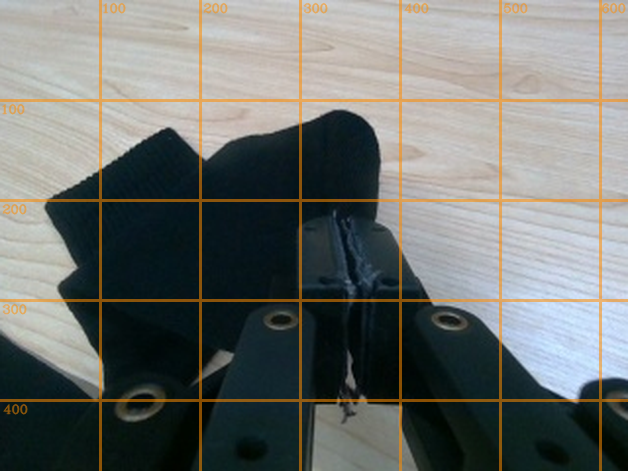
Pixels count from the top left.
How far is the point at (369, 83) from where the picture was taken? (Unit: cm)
22.6 centimetres.
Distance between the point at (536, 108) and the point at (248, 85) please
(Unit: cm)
14.7 centimetres.
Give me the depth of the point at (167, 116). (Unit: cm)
22.9 centimetres.
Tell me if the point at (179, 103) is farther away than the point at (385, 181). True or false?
True.
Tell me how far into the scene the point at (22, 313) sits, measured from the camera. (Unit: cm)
17.5 centimetres.
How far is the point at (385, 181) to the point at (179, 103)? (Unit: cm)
12.4 centimetres.
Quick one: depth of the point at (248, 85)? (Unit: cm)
23.5 centimetres.
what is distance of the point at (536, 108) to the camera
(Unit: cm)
20.7 centimetres.
